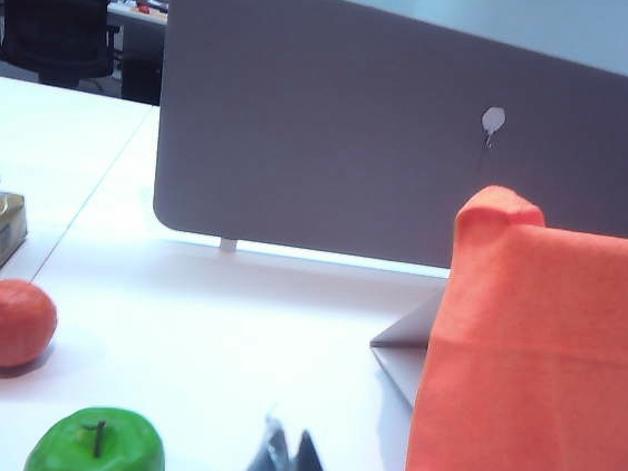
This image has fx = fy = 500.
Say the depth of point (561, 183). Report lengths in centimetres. 72.4 cm.
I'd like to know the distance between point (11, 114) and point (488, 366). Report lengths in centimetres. 103.5 cm.
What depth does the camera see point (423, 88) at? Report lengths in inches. 25.1 in.
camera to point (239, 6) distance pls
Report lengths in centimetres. 57.2 cm.
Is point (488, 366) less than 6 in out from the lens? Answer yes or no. No.
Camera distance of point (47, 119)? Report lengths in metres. 1.048 m.
